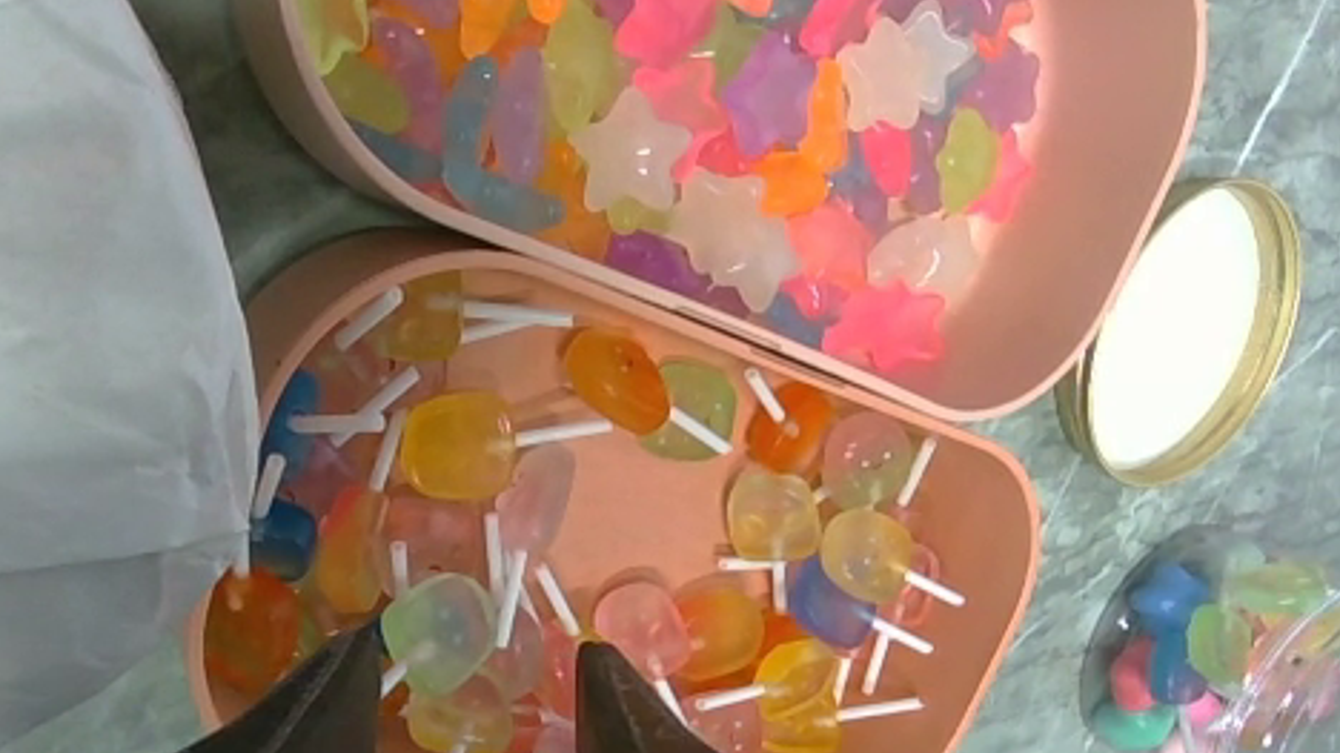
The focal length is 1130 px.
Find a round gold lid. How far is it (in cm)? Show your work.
Location: (1181, 365)
Edges: (1113, 473), (1275, 196)
Size in the image = √((1275 − 1113)² + (473 − 196)²) = 321 px
Actual size ≈ 8.5 cm
Distance from the camera = focal length × actual size ÷ size in the image = 1130 × 8.5 ÷ 321 = 29.9 cm
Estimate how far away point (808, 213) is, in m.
0.224
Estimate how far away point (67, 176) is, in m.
0.081
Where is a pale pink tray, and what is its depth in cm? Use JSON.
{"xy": [645, 513], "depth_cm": 24.8}
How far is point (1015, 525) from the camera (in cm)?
25.6
